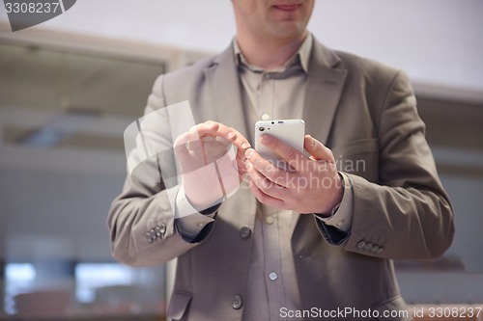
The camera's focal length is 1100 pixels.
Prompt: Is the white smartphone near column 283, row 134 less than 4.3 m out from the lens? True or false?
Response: true

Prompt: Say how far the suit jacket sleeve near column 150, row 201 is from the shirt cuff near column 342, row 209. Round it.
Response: 0.3 m

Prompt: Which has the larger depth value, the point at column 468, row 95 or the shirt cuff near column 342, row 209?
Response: the point at column 468, row 95

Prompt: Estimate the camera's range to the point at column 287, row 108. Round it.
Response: 1.9 m

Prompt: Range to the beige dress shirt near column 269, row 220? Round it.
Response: 1.9 m

